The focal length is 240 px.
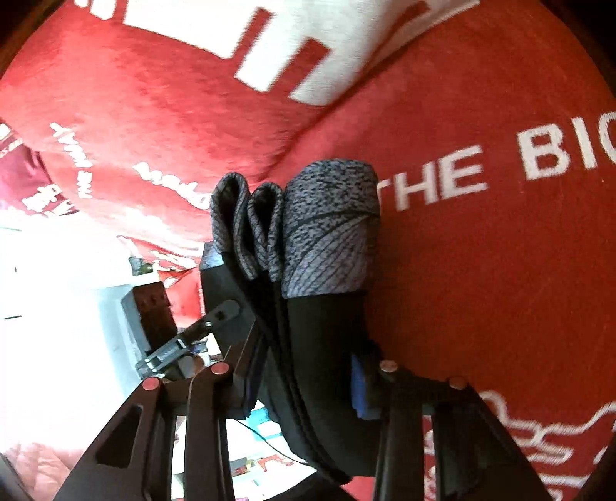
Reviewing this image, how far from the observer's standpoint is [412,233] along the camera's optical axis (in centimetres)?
11.5

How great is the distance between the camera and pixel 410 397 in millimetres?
62

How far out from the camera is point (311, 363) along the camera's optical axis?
0.099m

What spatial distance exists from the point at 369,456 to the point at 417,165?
15.3 cm

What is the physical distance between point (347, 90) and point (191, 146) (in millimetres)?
155

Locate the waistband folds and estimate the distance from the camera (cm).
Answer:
(270, 231), 10.6 cm

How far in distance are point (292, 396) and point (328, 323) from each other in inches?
1.77

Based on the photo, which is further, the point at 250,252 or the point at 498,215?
the point at 250,252

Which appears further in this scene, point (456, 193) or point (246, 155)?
point (246, 155)

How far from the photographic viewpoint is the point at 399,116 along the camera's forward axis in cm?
11.0

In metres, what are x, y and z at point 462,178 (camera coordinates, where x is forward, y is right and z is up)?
(0.086, 0.073, 0.037)

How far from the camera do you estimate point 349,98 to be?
0.458 feet

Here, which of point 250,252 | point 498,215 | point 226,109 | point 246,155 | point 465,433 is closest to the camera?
point 465,433

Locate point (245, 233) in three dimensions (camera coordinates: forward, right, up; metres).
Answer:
(0.108, -0.027, 0.012)

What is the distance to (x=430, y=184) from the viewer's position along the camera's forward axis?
0.102 metres

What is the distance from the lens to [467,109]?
2.94 inches

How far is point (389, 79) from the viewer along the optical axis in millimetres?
109

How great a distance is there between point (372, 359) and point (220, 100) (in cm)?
18.9
